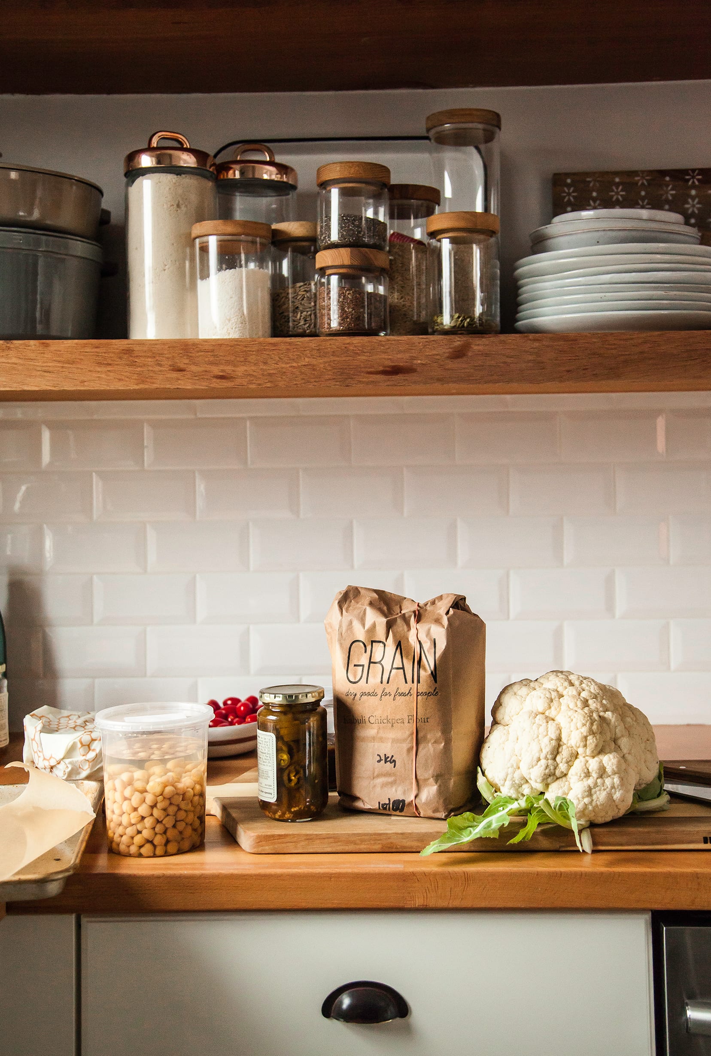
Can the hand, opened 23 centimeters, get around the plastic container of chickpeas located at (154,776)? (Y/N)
Y.
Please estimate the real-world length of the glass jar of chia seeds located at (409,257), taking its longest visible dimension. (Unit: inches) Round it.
8 inches.
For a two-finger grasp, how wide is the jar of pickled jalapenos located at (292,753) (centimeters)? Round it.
8 centimeters.
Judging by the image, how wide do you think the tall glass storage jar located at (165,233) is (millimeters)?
111 millimeters.
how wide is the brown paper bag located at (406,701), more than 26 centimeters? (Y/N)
N.
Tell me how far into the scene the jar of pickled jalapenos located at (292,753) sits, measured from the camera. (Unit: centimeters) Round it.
149 centimeters.
